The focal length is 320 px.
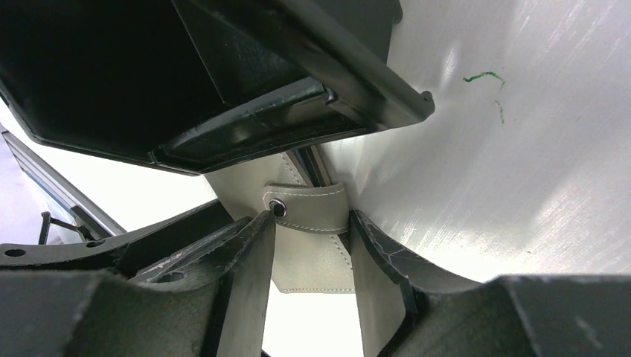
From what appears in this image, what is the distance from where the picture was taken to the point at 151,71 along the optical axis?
136 mm

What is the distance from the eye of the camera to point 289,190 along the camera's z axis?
146 millimetres

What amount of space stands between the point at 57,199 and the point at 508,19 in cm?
64.8

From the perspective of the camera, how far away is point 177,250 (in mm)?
183

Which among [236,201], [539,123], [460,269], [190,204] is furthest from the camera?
[190,204]

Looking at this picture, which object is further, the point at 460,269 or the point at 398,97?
the point at 460,269

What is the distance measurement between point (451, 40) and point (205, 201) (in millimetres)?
191

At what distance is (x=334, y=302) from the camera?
198mm

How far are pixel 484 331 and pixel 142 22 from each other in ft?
0.51

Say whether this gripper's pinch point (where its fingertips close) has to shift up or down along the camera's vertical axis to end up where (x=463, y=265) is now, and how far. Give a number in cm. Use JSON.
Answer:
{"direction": "down", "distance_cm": 1.8}

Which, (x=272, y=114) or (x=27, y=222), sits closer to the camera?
(x=272, y=114)

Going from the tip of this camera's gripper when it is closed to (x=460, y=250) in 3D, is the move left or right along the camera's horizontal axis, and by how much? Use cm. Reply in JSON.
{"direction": "right", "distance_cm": 6.0}

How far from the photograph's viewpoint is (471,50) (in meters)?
0.09

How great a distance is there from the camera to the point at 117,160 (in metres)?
0.13

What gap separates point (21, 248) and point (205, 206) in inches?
3.57

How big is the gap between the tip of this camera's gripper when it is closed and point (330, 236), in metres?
0.01

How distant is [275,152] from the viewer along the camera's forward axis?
11.3cm

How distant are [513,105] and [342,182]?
0.07 meters

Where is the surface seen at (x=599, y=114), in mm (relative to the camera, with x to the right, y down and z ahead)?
(75, -17, 83)

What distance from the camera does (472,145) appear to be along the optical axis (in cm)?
10.6

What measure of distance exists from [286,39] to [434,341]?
55mm

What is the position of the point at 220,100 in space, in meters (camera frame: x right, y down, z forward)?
(-0.046, -0.039, 0.159)

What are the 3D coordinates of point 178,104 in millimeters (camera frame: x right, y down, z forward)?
(-61, -34, 144)

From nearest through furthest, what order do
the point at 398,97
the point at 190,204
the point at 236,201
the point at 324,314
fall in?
the point at 398,97, the point at 236,201, the point at 324,314, the point at 190,204

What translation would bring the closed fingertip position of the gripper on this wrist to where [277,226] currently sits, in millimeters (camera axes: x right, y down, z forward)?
(-17, 7, 14)

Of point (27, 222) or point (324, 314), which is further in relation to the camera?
point (27, 222)

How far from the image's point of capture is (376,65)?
0.210 feet
